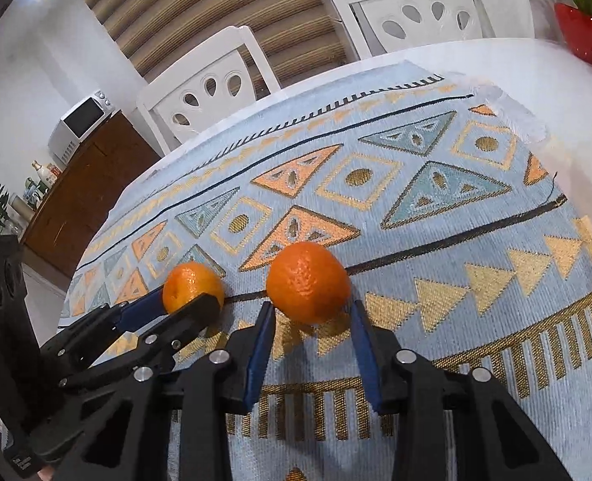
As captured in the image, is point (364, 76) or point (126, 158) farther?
point (126, 158)

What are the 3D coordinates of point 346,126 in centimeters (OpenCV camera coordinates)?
(4.3, -10.0, 20.6)

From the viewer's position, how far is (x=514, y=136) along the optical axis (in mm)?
123

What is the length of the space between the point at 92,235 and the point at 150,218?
3.853 feet

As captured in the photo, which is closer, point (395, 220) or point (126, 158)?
point (395, 220)

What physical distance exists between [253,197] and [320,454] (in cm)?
18.7

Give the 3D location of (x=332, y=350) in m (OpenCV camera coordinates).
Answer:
(0.017, 0.054, 0.117)

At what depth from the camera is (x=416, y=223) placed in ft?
0.433

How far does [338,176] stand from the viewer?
0.177m

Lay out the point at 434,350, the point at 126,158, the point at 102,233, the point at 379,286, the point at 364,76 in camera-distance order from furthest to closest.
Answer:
the point at 126,158 → the point at 102,233 → the point at 364,76 → the point at 379,286 → the point at 434,350

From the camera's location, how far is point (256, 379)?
0.077 meters

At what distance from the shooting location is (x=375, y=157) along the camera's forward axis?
0.171 meters

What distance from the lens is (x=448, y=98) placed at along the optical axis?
171mm

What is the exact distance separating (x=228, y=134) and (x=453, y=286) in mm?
360

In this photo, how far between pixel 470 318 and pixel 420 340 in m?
0.026

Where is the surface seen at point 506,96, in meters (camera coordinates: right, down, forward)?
(0.191, -0.136, 0.149)

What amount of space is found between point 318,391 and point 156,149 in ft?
6.806

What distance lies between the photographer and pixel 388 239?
13.5 centimetres

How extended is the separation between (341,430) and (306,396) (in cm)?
2.5

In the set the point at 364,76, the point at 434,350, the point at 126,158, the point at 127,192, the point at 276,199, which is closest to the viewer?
the point at 434,350

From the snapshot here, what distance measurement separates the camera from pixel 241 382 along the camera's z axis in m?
0.070

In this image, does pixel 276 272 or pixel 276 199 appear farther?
pixel 276 199

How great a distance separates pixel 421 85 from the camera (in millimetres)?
212
